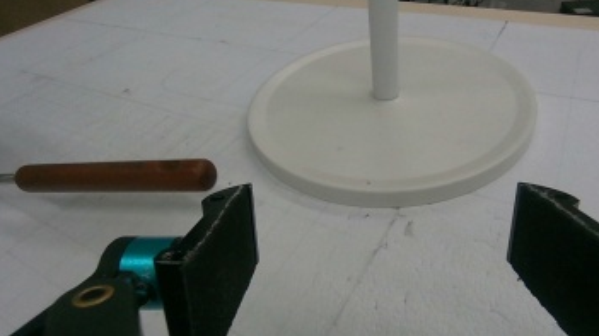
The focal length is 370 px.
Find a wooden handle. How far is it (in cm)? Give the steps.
Pixel: (159, 174)
Endpoints: (115, 162), (116, 189)
Size in pixels = sqrt((116 - 115)**2 + (189 - 162)**2) = 27 px
True size ~ 1.5 cm
Depth = focal length * true size / size in pixels = 370 * 1.5 / 27 = 20.6 cm
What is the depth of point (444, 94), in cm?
26.9
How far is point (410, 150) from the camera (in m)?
0.227
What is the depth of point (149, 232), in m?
0.215
